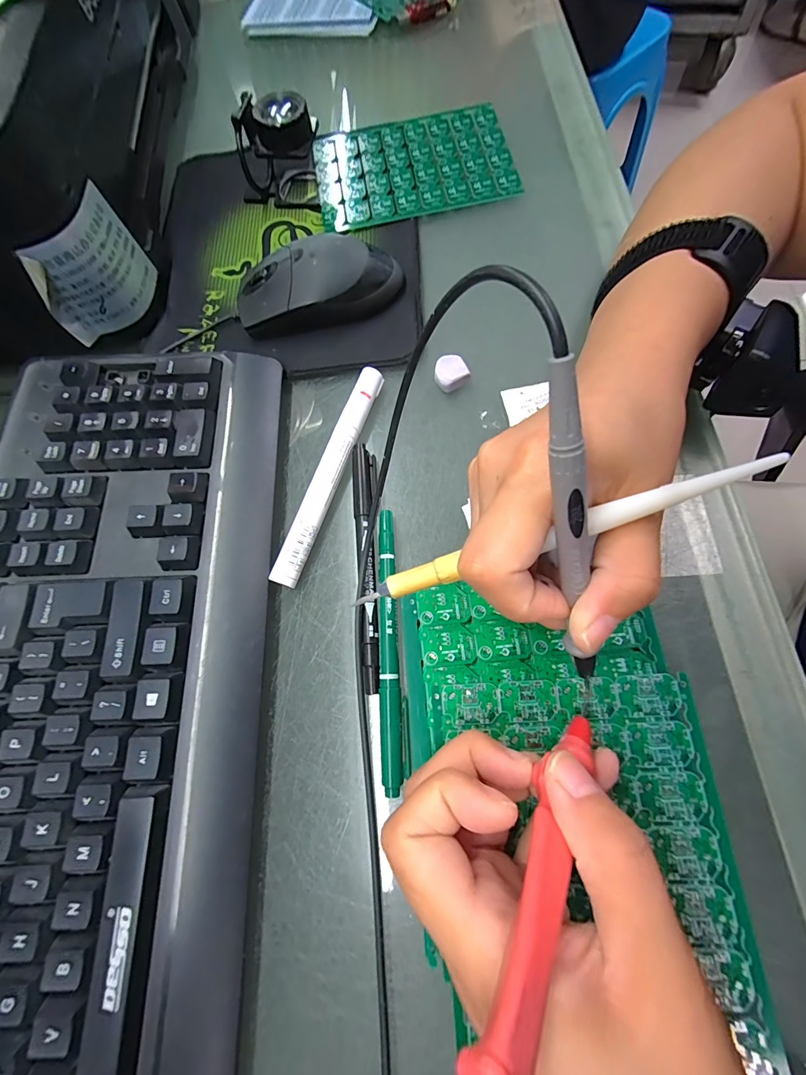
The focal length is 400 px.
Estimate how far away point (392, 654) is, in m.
0.20
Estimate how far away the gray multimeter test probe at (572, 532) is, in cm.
13.8
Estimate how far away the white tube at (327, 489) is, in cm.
23.9
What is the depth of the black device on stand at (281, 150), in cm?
30.3
